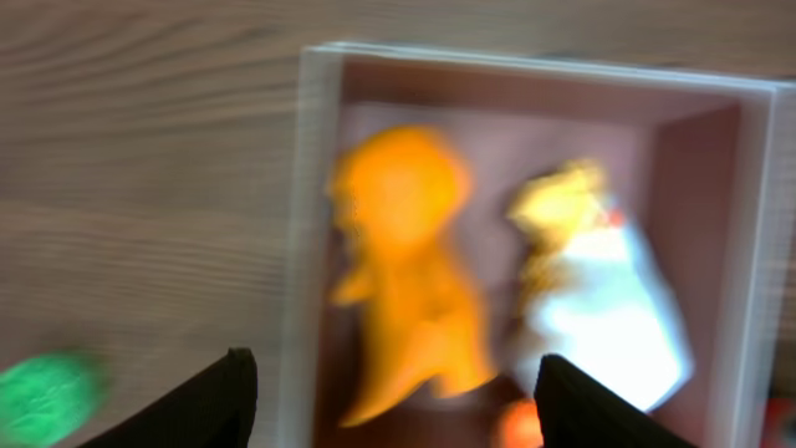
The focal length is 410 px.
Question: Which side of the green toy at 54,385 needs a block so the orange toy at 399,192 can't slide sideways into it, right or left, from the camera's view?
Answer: right

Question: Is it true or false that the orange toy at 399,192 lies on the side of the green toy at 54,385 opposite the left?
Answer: true

